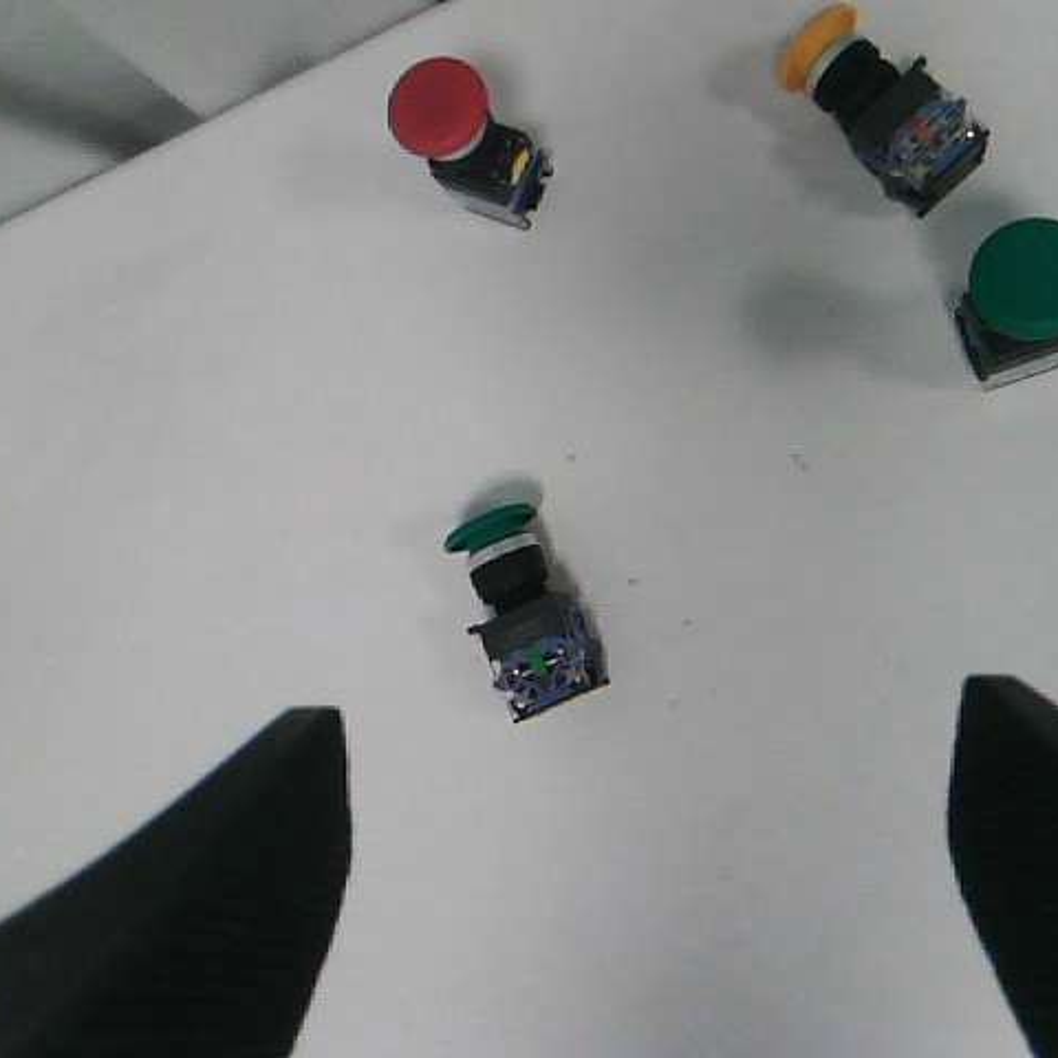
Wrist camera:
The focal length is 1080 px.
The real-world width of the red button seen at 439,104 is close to 3.8 centimeters.
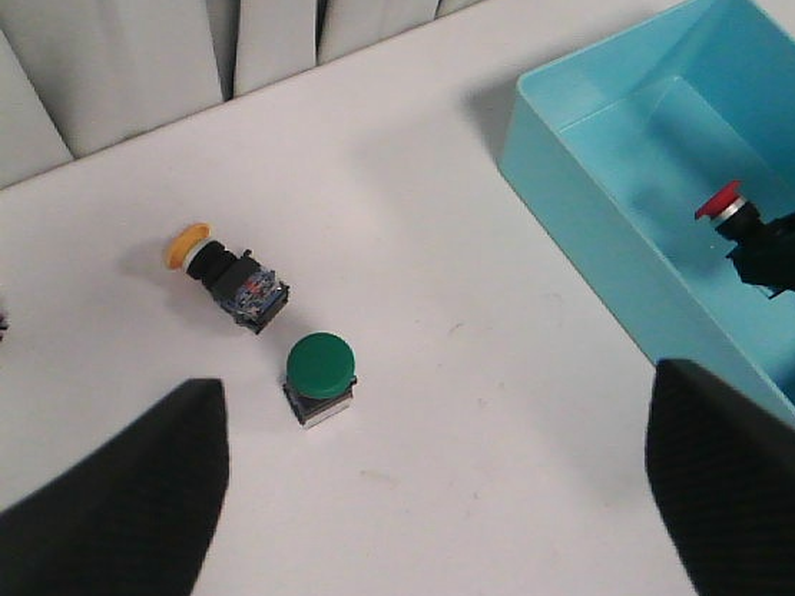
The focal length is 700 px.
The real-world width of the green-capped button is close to 3.7 centimeters.
